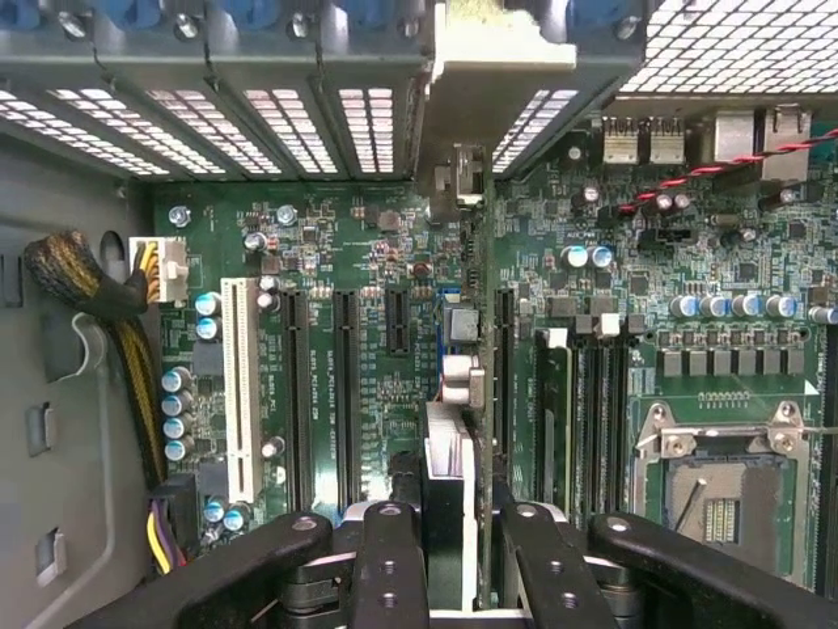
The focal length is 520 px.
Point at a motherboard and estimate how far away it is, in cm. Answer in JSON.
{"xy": [661, 333], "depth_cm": 21.0}
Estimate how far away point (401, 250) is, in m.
0.205
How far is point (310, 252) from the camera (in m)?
0.203
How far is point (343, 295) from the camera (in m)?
0.197
